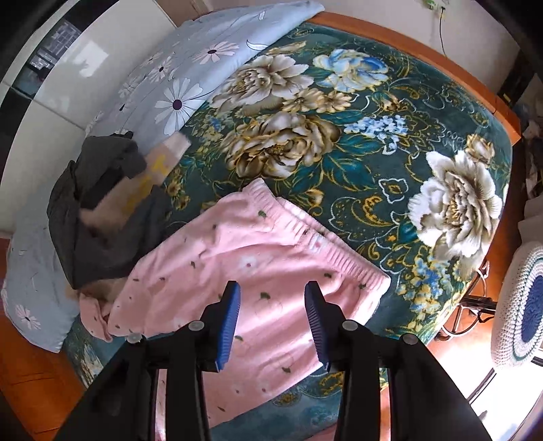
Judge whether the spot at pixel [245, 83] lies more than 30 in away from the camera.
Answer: nope
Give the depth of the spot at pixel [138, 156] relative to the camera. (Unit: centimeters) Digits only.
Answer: 42.5
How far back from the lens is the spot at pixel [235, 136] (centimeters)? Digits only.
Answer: 43.7
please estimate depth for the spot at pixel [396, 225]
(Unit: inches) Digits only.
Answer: 12.1
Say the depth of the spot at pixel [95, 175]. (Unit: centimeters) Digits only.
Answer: 36.7
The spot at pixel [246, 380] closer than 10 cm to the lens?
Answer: nope
